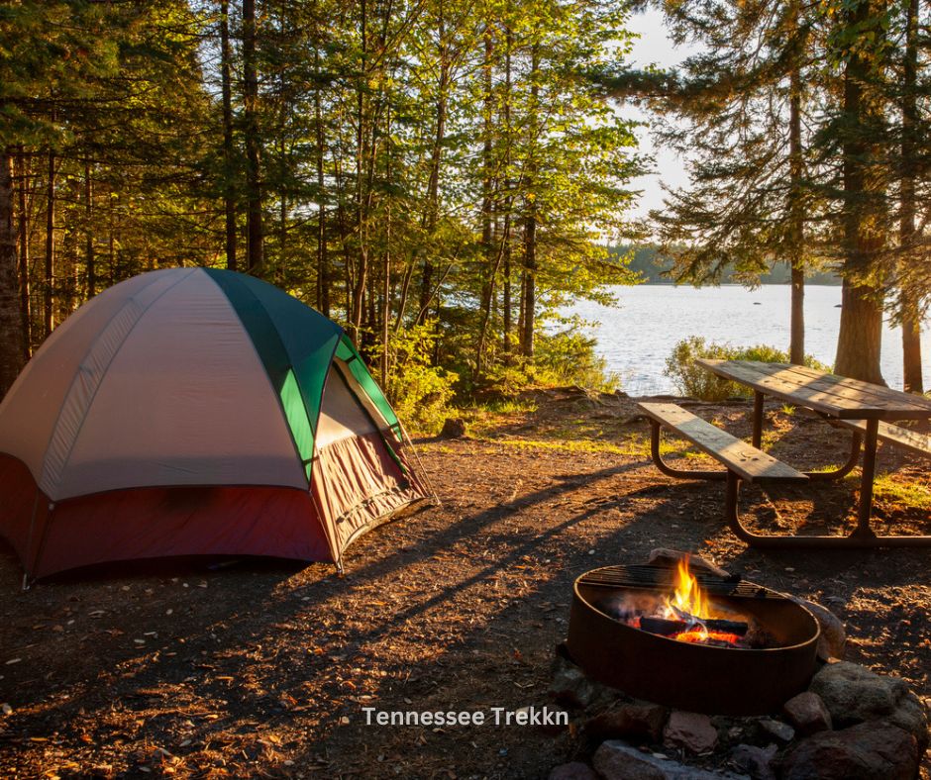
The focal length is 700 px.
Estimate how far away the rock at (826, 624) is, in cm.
355.3
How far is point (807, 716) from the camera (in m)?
2.736
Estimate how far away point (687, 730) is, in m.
2.680
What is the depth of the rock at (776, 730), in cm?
268.6
